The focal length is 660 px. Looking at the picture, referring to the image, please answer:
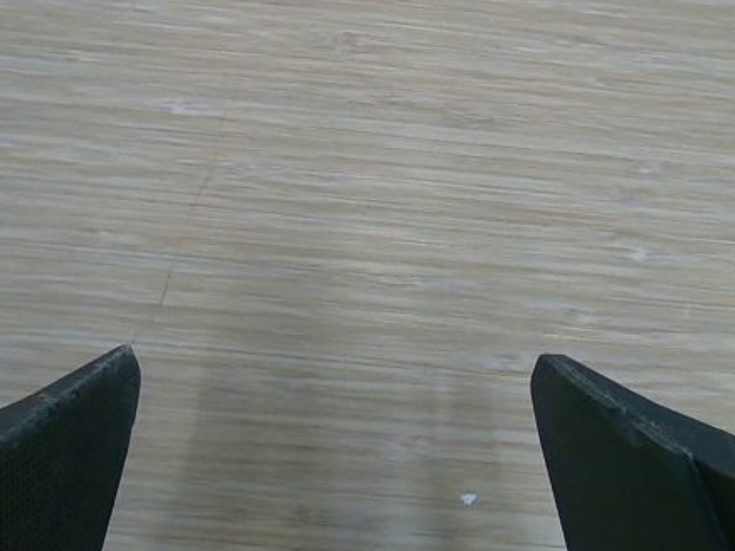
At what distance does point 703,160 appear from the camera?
0.756 ft

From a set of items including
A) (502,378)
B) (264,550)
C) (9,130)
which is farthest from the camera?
(9,130)

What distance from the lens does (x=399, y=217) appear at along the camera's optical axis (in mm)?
213

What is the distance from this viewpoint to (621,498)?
0.106 metres

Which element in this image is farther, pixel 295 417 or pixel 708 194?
pixel 708 194

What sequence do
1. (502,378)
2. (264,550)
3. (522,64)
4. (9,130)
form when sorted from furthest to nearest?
1. (522,64)
2. (9,130)
3. (502,378)
4. (264,550)

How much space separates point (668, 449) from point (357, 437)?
0.105m

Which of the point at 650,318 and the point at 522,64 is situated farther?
the point at 522,64

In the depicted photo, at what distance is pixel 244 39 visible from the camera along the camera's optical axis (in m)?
0.237

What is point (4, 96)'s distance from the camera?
8.69 inches

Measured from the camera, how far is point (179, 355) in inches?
7.49

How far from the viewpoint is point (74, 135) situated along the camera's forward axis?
217mm

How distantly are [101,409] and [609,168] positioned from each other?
0.179 meters

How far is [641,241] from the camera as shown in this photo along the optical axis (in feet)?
0.709

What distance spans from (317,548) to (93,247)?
11.2 centimetres

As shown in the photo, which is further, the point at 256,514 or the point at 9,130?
the point at 9,130

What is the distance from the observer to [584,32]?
0.819ft

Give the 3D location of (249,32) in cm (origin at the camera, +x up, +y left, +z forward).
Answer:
(8.7, 4.3, 23.9)

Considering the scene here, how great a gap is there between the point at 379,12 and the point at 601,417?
18.3cm

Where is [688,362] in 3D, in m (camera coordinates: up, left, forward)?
(-0.026, -0.098, 0.201)

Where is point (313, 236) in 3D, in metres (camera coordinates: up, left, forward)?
(0.012, 0.017, 0.209)

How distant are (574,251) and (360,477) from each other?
0.099 m

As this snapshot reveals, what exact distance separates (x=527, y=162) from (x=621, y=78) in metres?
0.054
